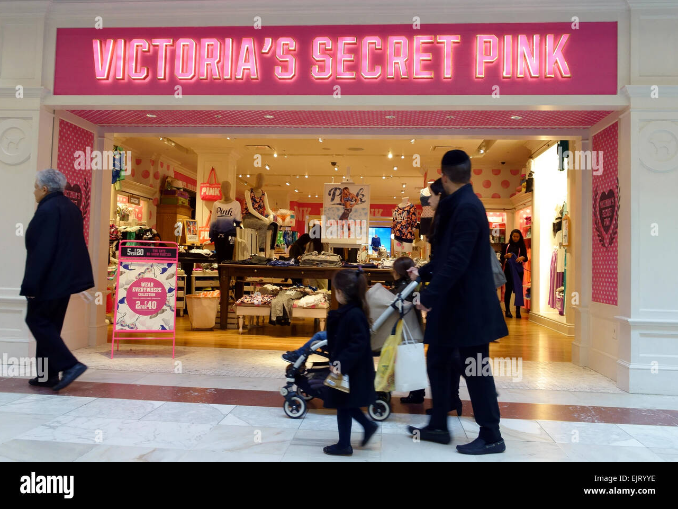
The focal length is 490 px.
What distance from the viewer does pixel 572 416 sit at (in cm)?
350

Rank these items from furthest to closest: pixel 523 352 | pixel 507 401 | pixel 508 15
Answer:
1. pixel 523 352
2. pixel 508 15
3. pixel 507 401

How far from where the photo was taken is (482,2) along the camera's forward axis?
180 inches

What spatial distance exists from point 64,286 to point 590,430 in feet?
12.4

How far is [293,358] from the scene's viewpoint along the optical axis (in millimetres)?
3417

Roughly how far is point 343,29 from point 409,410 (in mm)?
3525

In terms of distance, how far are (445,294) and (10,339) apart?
167 inches

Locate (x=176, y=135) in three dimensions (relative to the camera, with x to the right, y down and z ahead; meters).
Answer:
(-1.93, -1.40, 5.83)

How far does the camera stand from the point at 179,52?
4.84 meters

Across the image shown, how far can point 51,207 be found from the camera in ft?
11.9

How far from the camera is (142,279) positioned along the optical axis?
519 cm

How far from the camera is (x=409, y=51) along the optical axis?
4666 millimetres

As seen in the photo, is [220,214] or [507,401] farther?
[220,214]

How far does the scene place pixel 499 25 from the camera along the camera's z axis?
459 centimetres

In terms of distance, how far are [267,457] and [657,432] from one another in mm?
2507

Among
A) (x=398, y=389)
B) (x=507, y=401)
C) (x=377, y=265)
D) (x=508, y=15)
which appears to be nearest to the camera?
(x=398, y=389)

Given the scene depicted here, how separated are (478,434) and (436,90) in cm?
308

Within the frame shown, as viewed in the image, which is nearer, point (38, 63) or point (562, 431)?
point (562, 431)

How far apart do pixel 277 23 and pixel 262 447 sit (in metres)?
3.91

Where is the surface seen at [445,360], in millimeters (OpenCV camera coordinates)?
(628, 622, 2894)

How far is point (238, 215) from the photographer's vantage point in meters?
8.68

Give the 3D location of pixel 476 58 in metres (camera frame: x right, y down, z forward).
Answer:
(1.28, -1.83, 4.59)

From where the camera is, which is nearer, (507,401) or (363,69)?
(507,401)
